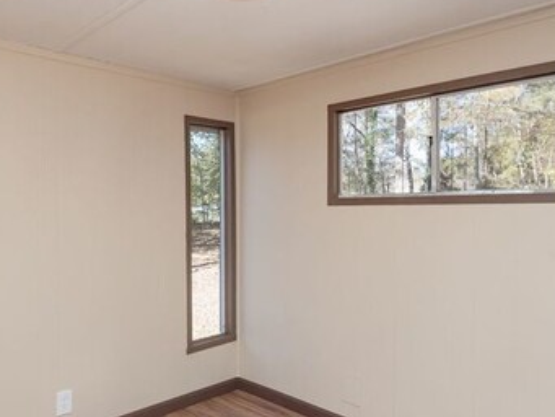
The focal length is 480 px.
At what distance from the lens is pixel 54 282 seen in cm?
291

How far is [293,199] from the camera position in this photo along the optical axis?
356cm

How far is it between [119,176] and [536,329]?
266 centimetres

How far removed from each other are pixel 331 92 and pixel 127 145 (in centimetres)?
146

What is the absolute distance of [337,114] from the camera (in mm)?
3329

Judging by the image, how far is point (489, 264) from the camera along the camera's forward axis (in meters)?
2.55

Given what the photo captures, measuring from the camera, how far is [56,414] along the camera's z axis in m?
2.88

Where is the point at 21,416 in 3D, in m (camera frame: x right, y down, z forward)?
(-1.51, 1.23, 2.74)

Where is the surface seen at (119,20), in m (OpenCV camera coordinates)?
(-0.81, -0.97, 2.47)

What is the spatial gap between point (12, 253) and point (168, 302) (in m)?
1.16

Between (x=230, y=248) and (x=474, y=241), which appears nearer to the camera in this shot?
(x=474, y=241)

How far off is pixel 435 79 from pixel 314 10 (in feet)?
2.81

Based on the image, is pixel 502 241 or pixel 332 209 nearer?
pixel 502 241

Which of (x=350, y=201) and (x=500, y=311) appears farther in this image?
(x=350, y=201)

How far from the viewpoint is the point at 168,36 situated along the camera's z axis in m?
2.70

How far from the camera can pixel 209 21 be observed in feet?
8.22

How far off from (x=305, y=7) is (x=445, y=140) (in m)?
1.11

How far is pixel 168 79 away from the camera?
3.52 m

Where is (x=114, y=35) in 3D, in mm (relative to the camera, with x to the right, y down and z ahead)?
(-907, -962, 2665)

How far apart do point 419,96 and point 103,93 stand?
79.9 inches

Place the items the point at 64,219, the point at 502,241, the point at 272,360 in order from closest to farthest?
1. the point at 502,241
2. the point at 64,219
3. the point at 272,360

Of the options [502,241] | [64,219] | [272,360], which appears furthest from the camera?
[272,360]

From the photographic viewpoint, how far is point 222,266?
3.96 meters
